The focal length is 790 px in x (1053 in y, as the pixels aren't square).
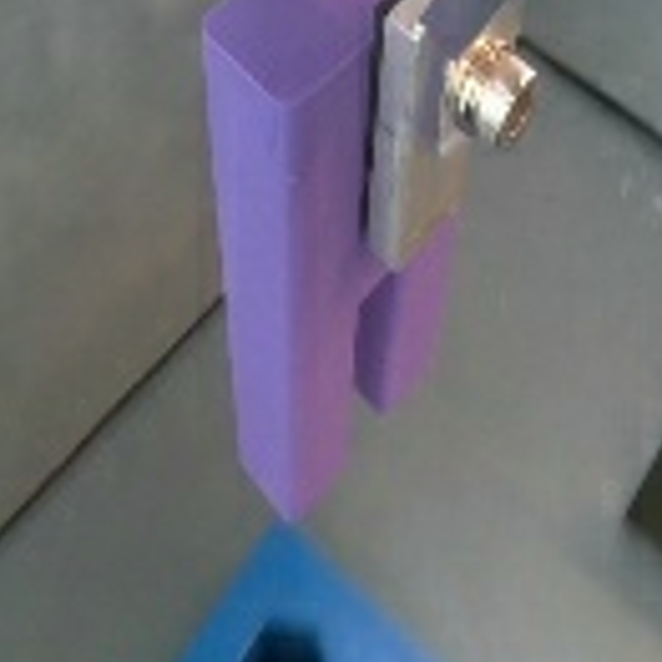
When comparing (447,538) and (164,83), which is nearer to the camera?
(447,538)

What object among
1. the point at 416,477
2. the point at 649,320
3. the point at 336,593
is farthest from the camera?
the point at 649,320

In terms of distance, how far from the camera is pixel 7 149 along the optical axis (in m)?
0.425

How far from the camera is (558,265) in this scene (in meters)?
0.537

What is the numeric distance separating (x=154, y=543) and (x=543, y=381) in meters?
0.244

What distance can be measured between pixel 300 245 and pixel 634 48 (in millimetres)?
536

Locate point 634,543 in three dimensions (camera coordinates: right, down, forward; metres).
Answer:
(0.168, 0.089, 0.445)

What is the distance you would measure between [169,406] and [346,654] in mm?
173

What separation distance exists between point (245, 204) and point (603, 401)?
39.7 centimetres

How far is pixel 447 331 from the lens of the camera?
508 millimetres

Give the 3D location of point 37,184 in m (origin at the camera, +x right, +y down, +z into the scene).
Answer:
(-0.164, -0.061, 0.436)

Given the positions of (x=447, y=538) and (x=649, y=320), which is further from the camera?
(x=649, y=320)

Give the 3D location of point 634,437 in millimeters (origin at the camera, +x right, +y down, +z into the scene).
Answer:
(181, 47, 477)

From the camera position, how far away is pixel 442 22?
0.376 feet

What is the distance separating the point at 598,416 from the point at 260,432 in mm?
347

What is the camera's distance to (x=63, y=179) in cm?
44.3

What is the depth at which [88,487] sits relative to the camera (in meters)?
0.449

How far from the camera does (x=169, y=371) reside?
48.8 cm

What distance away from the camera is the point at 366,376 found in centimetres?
20.9

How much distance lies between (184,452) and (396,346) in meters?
0.290

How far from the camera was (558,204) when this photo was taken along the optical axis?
0.562m

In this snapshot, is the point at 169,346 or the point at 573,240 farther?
the point at 573,240

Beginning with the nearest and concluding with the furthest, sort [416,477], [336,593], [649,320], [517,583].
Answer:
[336,593], [517,583], [416,477], [649,320]
